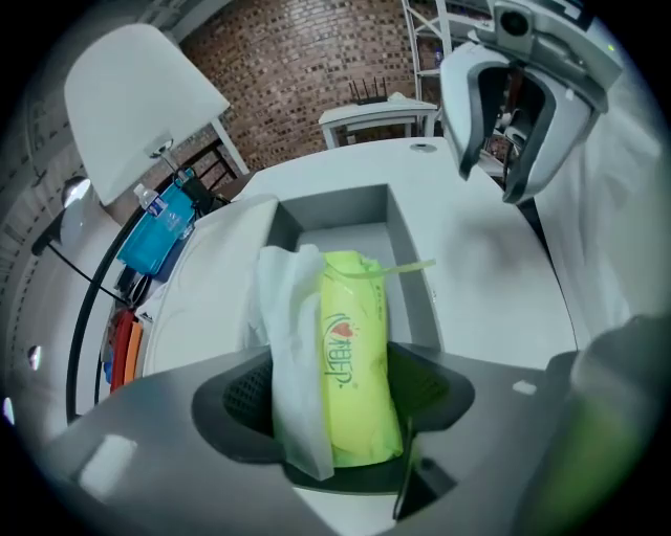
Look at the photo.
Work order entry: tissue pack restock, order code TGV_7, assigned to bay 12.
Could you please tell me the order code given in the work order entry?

The order code in the work order entry is TGV_7.

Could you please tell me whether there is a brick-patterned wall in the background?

Yes, there is a brick-patterned wall in the background.

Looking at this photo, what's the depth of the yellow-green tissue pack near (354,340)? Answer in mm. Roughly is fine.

~96 millimeters.

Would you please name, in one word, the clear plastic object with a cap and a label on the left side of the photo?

Bottle

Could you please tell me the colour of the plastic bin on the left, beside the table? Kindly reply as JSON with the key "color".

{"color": "blue"}

